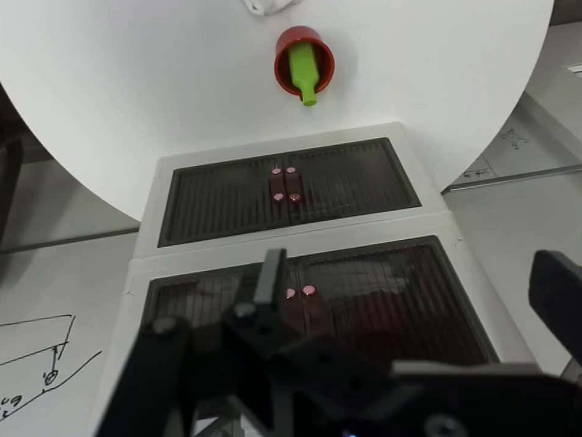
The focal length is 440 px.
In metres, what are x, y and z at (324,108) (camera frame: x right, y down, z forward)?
(0.061, -0.198, 0.796)

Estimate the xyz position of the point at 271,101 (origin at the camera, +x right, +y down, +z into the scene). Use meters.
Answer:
(-0.034, -0.205, 0.782)

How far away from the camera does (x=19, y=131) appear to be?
1.30m

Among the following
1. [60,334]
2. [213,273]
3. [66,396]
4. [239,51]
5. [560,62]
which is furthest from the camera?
[560,62]

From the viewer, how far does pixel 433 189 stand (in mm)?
667

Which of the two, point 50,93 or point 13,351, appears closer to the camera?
point 50,93

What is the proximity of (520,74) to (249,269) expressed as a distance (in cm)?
60.6

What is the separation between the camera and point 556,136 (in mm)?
1056

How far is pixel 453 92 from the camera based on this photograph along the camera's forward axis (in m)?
0.79

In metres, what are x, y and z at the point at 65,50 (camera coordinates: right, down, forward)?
(-0.351, -0.263, 0.725)

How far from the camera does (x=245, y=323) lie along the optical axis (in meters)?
0.11

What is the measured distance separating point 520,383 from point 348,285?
47.1 centimetres

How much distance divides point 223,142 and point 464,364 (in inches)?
22.18

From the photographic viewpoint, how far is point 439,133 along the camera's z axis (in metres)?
0.84

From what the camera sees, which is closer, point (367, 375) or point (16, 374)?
point (367, 375)

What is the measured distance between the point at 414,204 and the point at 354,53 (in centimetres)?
28.4

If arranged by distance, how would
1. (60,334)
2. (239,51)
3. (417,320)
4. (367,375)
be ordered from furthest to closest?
(60,334), (239,51), (417,320), (367,375)

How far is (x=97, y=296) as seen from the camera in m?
1.06

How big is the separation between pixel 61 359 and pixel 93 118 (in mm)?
505

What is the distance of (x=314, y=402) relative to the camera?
0.09m

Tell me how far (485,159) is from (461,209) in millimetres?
201

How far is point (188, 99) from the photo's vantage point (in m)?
0.78

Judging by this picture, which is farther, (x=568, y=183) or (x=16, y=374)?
(x=568, y=183)
